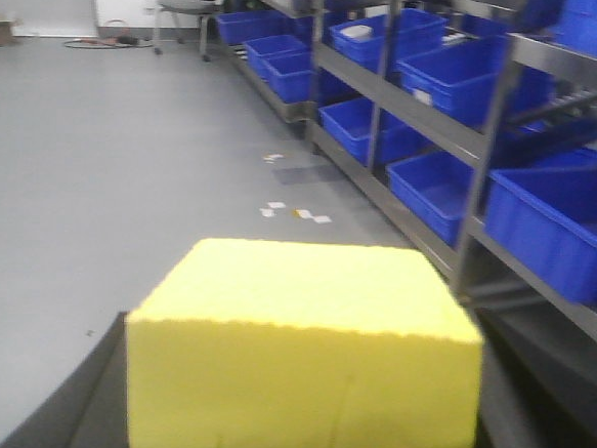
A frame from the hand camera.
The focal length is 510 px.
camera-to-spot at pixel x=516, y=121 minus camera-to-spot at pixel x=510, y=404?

1.29 m.

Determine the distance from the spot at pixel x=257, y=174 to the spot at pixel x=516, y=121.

1.35 m.

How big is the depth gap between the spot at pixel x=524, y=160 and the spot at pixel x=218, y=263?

1.39 m.

